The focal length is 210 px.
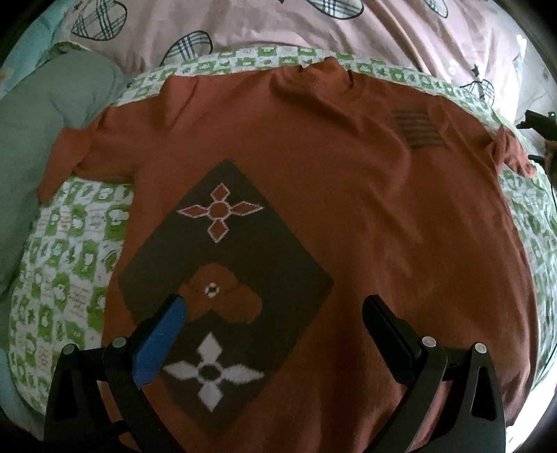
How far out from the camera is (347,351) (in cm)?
12.6

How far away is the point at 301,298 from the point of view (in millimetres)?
149

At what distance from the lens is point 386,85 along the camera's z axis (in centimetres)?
27.8

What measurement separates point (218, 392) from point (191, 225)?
5.25 inches

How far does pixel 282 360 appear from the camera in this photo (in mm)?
127

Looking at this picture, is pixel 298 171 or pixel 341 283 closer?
pixel 341 283

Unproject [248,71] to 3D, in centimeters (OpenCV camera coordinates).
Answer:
(-4.2, -27.3, 28.5)

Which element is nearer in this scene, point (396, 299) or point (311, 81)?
point (396, 299)

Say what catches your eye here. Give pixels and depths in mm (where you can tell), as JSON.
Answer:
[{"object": "green-and-white checked sheet", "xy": [72, 258]}, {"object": "grey-green cloth", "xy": [38, 139]}, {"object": "rust-orange sweater", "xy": [348, 194], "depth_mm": 192}, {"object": "pink quilt", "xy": [313, 31]}]

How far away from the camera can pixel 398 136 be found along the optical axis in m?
0.244

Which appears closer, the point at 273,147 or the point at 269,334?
the point at 269,334

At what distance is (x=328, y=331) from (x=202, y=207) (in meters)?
0.144

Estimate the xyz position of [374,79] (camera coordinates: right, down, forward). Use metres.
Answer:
(0.182, -0.279, 0.282)

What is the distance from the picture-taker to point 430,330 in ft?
0.424

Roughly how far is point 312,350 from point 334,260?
71mm

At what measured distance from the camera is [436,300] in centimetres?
14.3

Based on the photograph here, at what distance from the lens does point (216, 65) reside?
1.020ft

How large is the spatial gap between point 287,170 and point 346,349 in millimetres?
164
